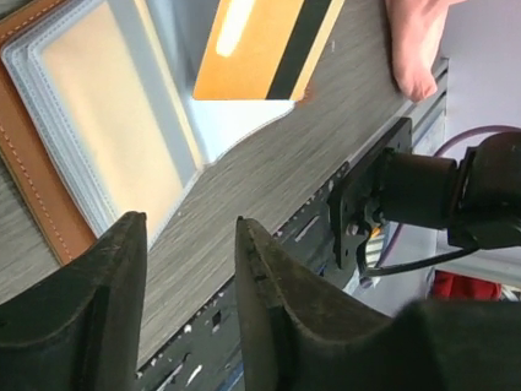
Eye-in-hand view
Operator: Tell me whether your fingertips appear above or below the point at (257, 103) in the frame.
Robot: In the frame, the fingertips are below the point at (257, 103).
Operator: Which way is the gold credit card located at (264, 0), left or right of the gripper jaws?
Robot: It's right for the gold credit card located at (264, 0).
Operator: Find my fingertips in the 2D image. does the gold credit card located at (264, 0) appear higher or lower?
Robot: In the 2D image, the gold credit card located at (264, 0) appears higher than the fingertips.
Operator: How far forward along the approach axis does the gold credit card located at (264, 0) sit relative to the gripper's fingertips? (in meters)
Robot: Around 0.085 m forward.
